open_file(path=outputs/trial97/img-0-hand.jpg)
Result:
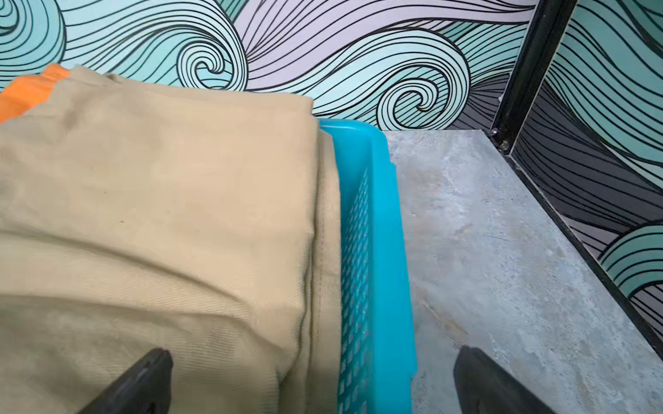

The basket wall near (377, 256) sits 15.5 cm from the camera.
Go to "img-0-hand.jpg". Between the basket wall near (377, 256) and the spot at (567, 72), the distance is 40.9 cm.
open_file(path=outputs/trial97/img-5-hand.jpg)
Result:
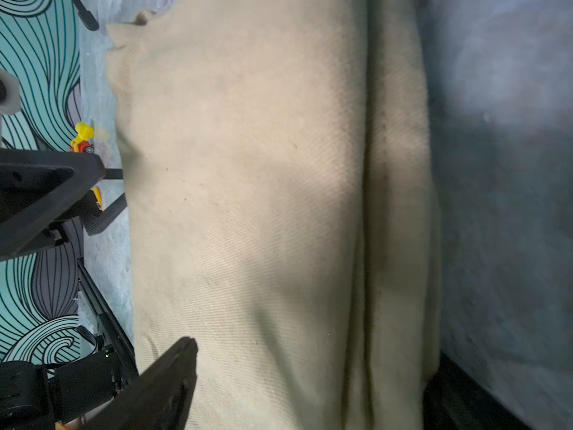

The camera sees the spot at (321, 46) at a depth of 7.0 cm.
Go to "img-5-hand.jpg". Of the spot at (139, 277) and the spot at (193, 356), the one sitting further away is the spot at (139, 277).
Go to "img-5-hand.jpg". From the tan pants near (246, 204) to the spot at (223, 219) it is 2.0 cm.
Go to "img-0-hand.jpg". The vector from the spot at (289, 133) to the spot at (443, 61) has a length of 34.7 cm.
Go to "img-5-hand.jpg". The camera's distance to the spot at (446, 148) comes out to 7.9 cm.
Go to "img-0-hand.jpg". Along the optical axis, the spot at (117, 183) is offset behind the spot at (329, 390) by 2.9 cm.
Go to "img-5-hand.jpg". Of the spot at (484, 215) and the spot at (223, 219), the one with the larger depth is the spot at (223, 219).
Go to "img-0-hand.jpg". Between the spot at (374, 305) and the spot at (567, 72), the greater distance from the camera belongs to the spot at (567, 72).
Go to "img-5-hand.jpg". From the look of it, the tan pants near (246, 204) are 10.1 cm from the camera.
